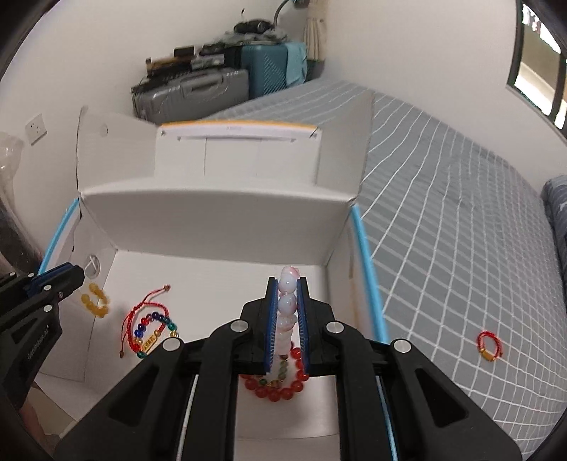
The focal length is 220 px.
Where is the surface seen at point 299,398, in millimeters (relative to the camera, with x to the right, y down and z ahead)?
(11, 176, 181)

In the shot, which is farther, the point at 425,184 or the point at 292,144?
the point at 425,184

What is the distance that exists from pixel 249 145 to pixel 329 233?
0.847 ft

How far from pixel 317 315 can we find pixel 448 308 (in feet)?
0.988

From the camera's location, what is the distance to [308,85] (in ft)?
2.902

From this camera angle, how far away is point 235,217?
220 millimetres

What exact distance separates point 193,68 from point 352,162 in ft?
2.683

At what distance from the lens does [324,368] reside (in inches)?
2.58

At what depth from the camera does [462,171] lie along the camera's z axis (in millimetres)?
588

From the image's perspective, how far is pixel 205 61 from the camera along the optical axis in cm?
61.8

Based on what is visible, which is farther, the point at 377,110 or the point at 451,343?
the point at 377,110

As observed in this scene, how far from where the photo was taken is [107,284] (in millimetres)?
230

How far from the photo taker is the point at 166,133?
0.369 meters

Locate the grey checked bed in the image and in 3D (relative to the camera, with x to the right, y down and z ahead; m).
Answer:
(460, 213), at (0.439, -0.047, 0.435)

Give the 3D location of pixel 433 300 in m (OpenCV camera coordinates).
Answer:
(0.218, 0.105, 0.268)

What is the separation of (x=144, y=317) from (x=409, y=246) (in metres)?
0.414

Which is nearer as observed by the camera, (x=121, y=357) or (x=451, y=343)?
(x=121, y=357)

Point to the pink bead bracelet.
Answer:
[287, 305]

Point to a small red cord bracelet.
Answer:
[490,345]

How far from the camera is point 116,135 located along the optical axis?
9.28 inches
